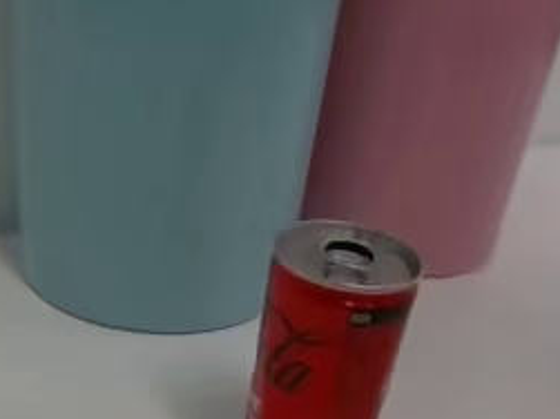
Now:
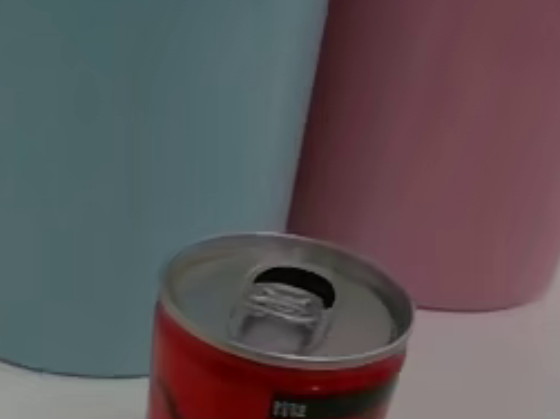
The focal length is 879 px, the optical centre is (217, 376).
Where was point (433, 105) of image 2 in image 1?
[404, 126]
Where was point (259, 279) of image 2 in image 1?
[328, 248]
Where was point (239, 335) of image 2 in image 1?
[325, 277]
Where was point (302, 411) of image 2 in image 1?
[368, 318]
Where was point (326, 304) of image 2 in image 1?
[370, 260]
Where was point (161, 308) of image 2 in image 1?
[276, 263]
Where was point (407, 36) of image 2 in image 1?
[383, 76]
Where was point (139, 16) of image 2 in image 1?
[215, 79]
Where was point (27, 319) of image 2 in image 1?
[125, 293]
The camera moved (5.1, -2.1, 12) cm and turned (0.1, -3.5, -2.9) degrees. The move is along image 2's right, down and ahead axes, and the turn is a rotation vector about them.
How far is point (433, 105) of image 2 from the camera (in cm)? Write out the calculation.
In image 1: (404, 126)
Lens distortion: small
With the camera's turn undone = (404, 126) rotated by (-0.1, 3.5, 2.9) degrees = (473, 135)
Shift in x = 473 - 433 = 40 px
Pixels from centre = 473 - 217 = 256 px
Depth = (focal length * move right - pixels from centre * move ahead) / shift = (879 * 5.1 - 256 * 12) / 40 = (4482.9 - 3072) / 40 = 1410.9 / 40 = 35.3 cm
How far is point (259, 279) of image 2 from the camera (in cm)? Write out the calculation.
In image 1: (328, 248)
Lens distortion: small
With the camera's turn undone = (328, 248) rotated by (-0.1, 3.5, 2.9) degrees = (389, 256)
Shift in x = 389 - 259 = 130 px
Pixels from centre = 389 - 217 = 172 px
Depth = (focal length * move right - pixels from centre * move ahead) / shift = (879 * 5.1 - 172 * 12) / 130 = (4482.9 - 2064) / 130 = 2418.9 / 130 = 18.6 cm
